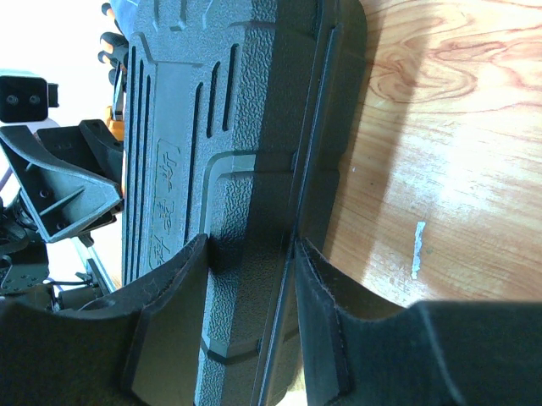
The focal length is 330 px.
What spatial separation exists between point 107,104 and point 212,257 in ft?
1.46

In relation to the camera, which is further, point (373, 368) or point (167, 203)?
point (167, 203)

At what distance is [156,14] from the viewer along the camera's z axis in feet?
0.56

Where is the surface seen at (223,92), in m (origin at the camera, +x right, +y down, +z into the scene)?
(-0.017, -0.041, 0.124)

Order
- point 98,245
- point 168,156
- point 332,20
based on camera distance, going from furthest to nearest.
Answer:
1. point 98,245
2. point 168,156
3. point 332,20

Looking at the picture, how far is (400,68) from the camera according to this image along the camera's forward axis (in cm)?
13.9

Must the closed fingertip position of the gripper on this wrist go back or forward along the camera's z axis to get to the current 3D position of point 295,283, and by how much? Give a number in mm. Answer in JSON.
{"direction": "back", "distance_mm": 59}

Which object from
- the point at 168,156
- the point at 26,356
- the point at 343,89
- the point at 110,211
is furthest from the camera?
the point at 110,211

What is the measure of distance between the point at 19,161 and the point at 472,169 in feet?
1.01

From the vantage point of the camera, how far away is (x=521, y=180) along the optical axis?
0.361ft

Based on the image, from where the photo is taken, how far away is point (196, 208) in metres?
0.15

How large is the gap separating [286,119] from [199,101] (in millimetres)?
45

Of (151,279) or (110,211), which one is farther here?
(110,211)

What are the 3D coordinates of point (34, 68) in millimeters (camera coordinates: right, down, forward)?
(-460, -261, 640)

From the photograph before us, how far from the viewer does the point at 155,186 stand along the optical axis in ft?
0.62

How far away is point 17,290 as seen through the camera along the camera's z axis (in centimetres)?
37.0

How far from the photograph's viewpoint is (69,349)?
39 mm

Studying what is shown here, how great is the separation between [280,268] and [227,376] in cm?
5.6

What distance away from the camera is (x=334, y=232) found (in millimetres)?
174

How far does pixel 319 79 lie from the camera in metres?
0.12

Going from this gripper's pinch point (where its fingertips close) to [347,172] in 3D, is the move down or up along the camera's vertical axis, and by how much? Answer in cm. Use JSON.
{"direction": "up", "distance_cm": 3.3}

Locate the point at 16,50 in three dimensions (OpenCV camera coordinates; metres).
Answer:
(-0.476, -0.285, 0.617)

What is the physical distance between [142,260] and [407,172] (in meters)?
0.17

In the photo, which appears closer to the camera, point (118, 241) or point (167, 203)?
point (167, 203)

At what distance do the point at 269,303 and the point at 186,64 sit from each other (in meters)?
0.11

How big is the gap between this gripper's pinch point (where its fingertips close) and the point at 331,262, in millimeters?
51

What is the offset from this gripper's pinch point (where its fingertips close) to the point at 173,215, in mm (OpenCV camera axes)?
(-43, -12, 22)
